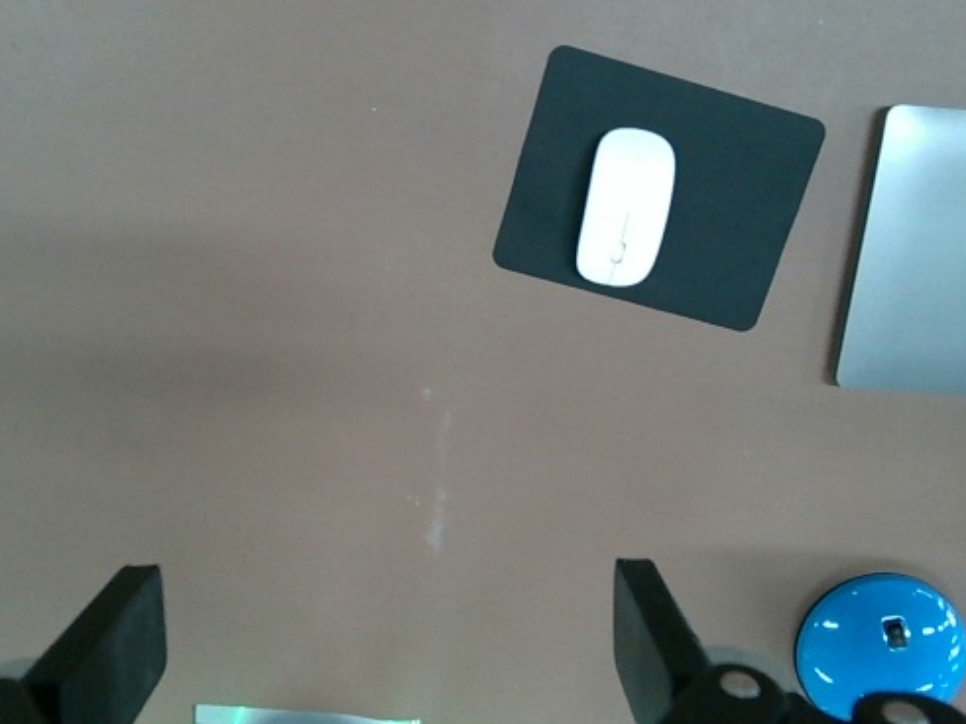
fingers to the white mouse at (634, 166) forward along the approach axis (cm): 37.3
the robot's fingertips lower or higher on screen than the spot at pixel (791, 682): higher
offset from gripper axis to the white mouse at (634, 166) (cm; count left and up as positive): [-14.3, +11.4]
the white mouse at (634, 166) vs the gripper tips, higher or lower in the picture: higher
